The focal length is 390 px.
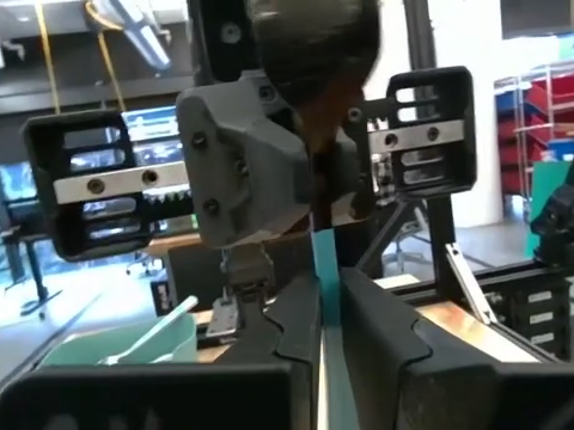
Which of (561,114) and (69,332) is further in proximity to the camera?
(561,114)

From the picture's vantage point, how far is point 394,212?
0.70 m

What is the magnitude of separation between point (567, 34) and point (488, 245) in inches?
94.38

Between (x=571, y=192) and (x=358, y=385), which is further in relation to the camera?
(x=571, y=192)

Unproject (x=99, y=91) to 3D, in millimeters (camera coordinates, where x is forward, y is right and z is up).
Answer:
(3857, -1849, 1224)

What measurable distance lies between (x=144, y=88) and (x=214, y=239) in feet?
13.78

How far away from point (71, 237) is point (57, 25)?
440.0 centimetres

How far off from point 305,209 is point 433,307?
655 mm

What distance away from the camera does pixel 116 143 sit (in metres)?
0.16

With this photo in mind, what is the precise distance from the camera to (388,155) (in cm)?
17.3

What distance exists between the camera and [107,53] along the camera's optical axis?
3793 mm

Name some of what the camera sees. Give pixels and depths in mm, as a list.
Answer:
- light-blue handle [323,281]: 96 mm

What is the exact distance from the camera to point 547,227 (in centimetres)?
74.4

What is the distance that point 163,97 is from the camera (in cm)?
393.9

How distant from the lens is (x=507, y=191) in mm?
3983

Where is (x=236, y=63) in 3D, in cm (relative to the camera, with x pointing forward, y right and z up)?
(17.2, -2.2, 6.7)

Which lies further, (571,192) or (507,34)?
(507,34)

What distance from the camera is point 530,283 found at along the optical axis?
71.4 cm
